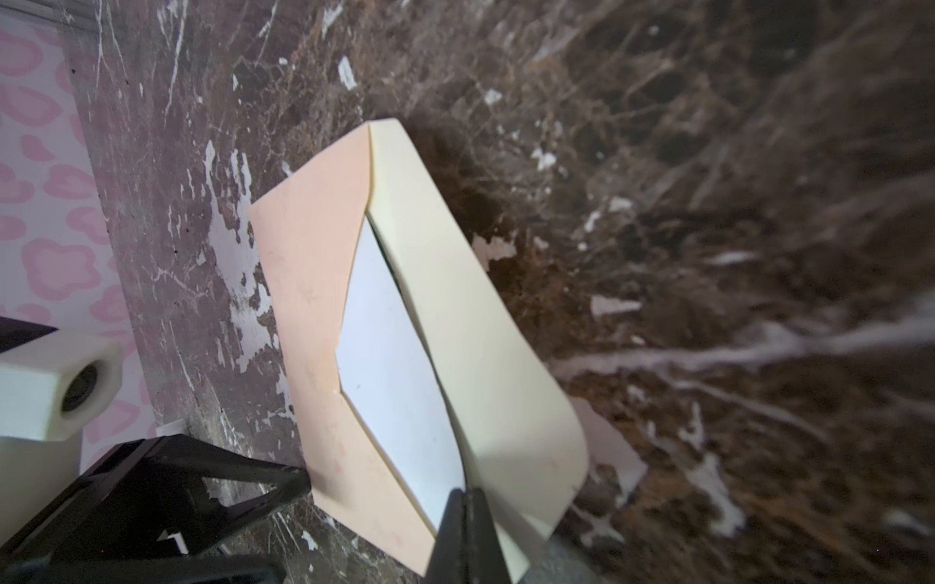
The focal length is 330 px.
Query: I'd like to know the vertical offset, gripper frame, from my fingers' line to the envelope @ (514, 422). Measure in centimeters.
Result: up: 1.6 centimetres
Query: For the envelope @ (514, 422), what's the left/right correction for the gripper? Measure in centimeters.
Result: right: 1.5 centimetres
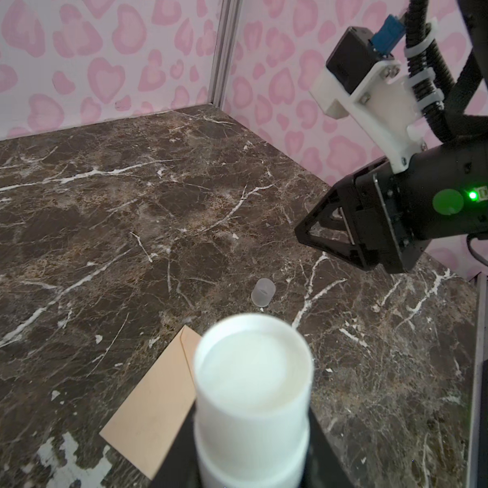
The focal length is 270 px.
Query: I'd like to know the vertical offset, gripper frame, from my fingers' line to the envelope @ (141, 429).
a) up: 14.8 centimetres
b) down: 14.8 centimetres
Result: b)
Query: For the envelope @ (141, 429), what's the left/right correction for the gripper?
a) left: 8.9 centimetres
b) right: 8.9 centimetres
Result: a)
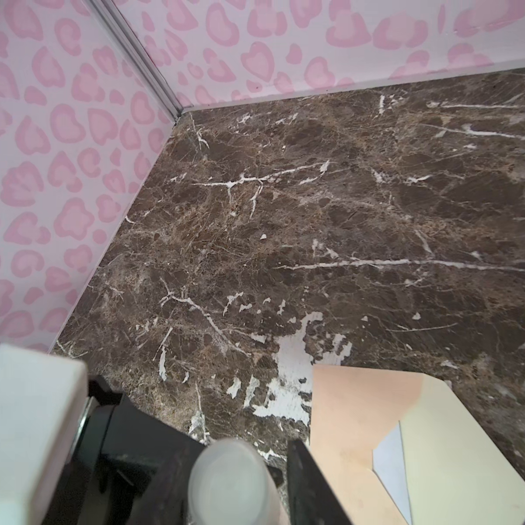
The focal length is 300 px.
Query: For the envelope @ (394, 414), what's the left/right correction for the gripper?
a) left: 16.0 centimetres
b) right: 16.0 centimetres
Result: b)
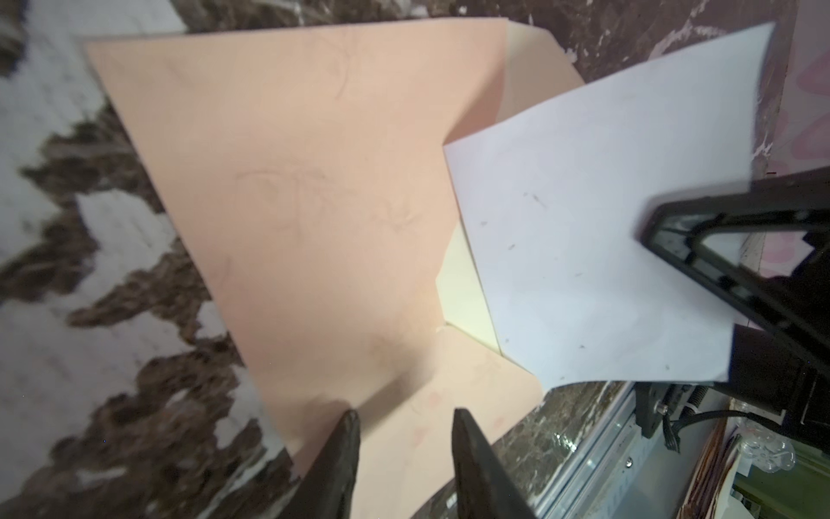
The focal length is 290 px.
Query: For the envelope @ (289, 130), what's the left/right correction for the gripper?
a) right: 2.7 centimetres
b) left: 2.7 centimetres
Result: b)
